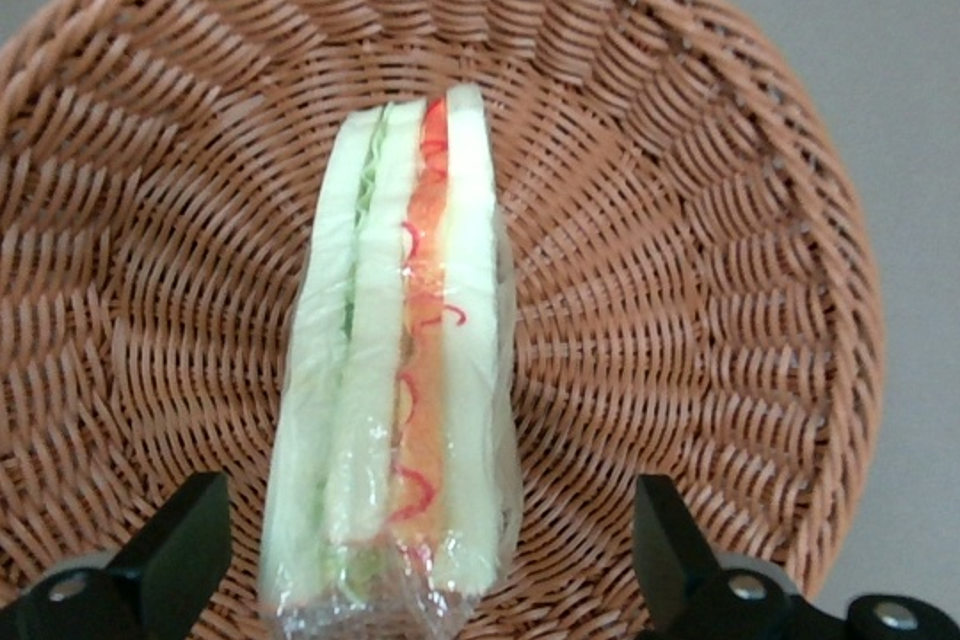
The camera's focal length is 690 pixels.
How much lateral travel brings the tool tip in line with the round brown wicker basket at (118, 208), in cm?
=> left: 11.6
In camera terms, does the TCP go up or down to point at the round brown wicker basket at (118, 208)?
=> up
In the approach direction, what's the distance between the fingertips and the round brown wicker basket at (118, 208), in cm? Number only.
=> 8.6
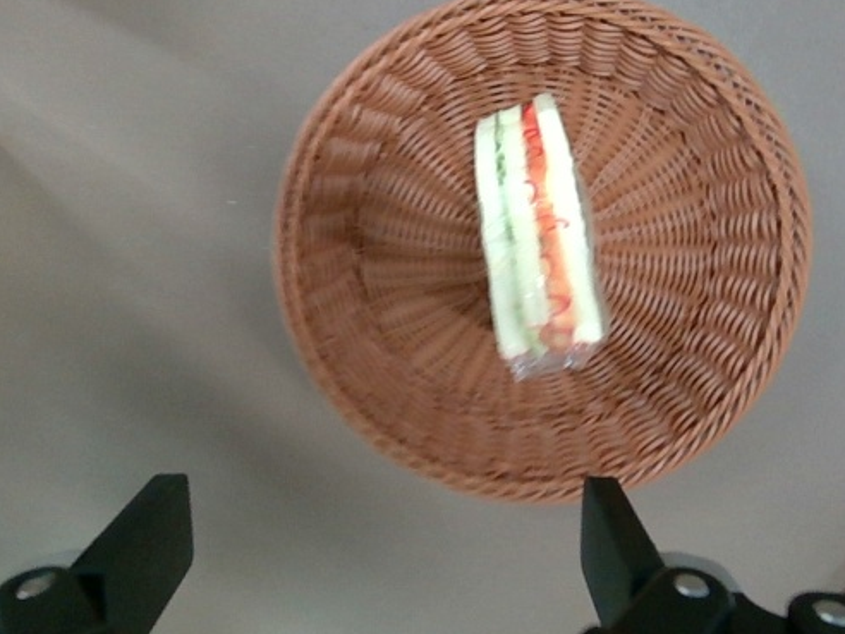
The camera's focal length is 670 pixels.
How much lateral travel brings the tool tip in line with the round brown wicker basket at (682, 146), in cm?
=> right: 15.3
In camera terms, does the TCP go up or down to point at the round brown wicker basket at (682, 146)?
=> up
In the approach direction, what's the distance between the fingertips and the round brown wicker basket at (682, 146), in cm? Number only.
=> 23.8
